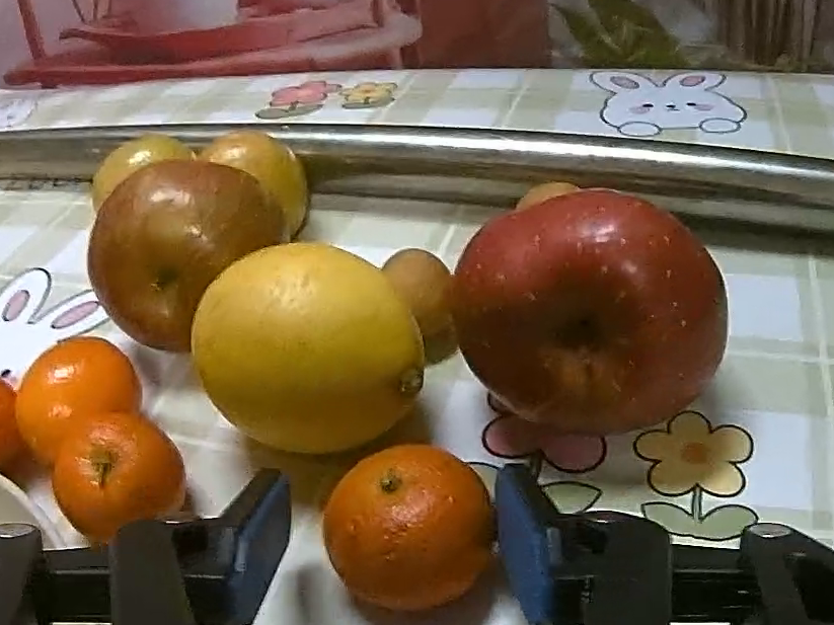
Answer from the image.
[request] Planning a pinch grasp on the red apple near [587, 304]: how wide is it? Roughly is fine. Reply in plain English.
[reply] The span of the red apple near [587, 304] from edge to edge is 7 centimetres.
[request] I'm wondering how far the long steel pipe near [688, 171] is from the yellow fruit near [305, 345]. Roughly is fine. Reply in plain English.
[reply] The yellow fruit near [305, 345] and the long steel pipe near [688, 171] are 15 centimetres apart.
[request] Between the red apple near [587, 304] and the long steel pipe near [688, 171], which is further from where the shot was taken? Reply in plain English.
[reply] Comparing how far the long steel pipe near [688, 171] and the red apple near [587, 304] are from the camera, the farther is the long steel pipe.
